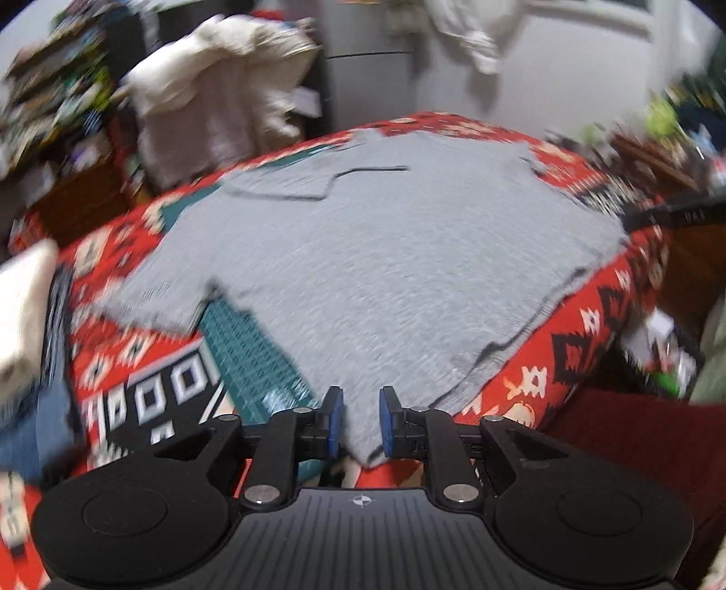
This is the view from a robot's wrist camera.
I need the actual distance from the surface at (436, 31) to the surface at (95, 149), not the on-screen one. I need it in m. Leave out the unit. 1.81
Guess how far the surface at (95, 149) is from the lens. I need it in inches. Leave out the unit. 42
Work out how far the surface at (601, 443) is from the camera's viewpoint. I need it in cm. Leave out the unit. 22
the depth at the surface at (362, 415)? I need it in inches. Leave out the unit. 7
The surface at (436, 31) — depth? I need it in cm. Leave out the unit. 128
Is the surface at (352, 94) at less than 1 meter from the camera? no
